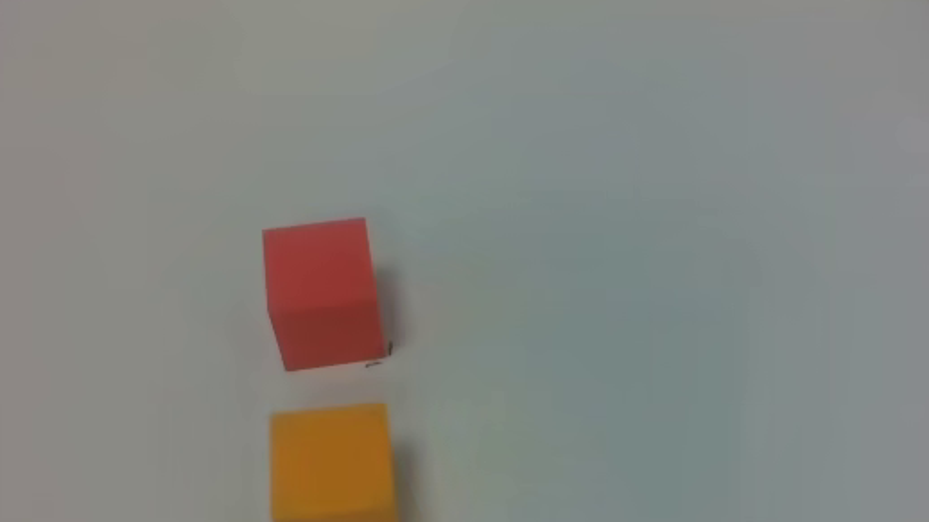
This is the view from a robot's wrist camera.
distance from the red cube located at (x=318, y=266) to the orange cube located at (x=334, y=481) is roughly 9.1 cm
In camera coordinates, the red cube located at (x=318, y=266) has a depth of 40.3 cm.
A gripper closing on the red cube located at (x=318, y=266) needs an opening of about 4.0 cm.
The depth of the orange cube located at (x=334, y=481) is 35.4 cm.
